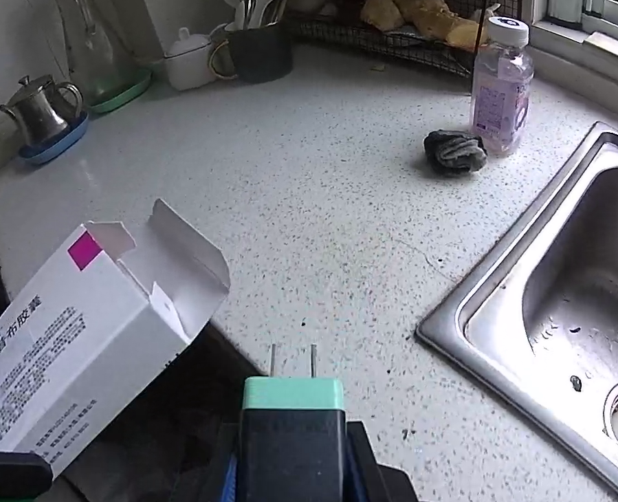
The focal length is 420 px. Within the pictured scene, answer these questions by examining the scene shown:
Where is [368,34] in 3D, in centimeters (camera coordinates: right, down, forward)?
(8.4, -30.7, 52.8)

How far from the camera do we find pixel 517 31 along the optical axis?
29.2 centimetres

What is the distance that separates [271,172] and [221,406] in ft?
1.457

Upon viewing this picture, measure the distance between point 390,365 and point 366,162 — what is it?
20.8 centimetres

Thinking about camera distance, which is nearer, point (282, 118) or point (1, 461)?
point (1, 461)

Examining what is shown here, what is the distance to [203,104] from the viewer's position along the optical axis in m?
0.535

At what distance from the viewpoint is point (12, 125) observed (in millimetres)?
570

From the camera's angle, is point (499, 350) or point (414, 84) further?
point (414, 84)

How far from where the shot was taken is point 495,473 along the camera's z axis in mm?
190

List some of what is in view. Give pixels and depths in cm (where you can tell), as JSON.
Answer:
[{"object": "black wire rack", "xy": [399, 42]}, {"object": "crumpled dark grey wad", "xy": [456, 150], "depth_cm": 33.9}, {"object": "stainless steel sink", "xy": [516, 286], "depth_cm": 27.8}]

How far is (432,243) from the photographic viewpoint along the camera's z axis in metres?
0.308

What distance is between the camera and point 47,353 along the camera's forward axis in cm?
10.5

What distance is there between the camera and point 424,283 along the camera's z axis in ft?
0.931

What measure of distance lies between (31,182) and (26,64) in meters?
0.239

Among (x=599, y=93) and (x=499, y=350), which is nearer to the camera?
(x=499, y=350)

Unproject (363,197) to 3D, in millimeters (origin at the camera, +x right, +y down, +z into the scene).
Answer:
(46, -47, 354)

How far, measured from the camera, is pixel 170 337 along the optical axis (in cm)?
11.6

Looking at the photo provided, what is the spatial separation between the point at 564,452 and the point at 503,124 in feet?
0.927
